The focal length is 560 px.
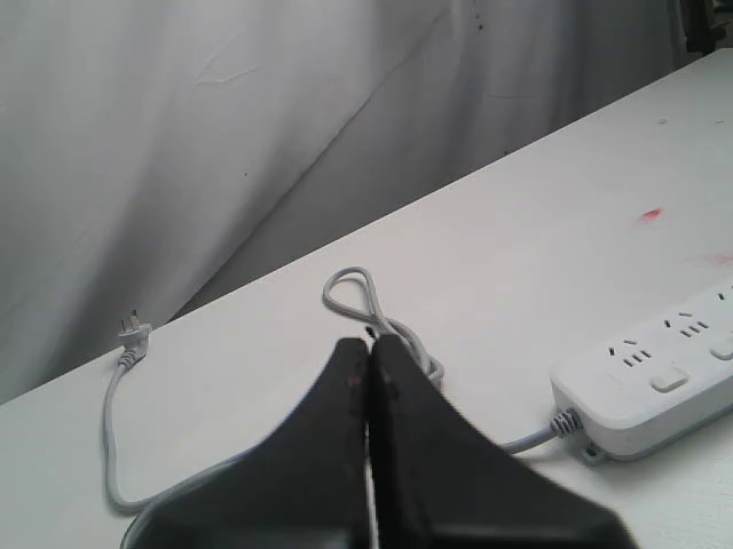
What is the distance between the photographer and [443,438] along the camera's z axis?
0.08 m

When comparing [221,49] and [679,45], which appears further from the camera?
[679,45]

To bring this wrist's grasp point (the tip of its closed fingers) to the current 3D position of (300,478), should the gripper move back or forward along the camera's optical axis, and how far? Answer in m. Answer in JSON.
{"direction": "back", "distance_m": 0.054}

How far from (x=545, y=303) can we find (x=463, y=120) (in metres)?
0.75

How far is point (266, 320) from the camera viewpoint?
625mm

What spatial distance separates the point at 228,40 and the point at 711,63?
77.1cm

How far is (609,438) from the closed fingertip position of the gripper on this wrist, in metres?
0.24

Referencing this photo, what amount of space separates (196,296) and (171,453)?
0.53 m

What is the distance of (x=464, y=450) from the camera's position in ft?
0.24

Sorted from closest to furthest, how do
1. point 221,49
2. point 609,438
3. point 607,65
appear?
point 609,438 → point 221,49 → point 607,65

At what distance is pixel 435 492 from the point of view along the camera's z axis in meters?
0.06

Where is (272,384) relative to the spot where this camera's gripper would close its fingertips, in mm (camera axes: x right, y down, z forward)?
(-85, 90, 389)

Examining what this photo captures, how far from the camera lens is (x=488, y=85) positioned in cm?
116.1

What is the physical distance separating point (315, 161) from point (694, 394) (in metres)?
0.81

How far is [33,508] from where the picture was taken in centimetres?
46.4

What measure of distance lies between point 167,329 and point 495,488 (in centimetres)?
68.7

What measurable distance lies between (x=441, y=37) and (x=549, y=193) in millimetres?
540

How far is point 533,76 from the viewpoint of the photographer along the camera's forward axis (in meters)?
1.20

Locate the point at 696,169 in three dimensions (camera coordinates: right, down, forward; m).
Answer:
(0.354, -0.085, 0.606)

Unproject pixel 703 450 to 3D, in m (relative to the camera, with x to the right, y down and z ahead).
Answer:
(0.181, 0.107, 0.304)

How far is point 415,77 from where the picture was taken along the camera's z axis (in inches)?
42.62

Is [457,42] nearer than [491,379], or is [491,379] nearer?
[491,379]

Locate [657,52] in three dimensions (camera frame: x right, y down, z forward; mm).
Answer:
(661, -445, 1282)

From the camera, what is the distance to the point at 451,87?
1.13m

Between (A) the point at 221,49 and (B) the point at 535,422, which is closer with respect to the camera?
(B) the point at 535,422

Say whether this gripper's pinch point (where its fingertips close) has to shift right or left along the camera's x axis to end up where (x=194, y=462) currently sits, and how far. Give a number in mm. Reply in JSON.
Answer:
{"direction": "left", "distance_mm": 136}

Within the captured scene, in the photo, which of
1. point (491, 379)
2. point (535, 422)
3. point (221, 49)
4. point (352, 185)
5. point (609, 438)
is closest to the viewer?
point (609, 438)
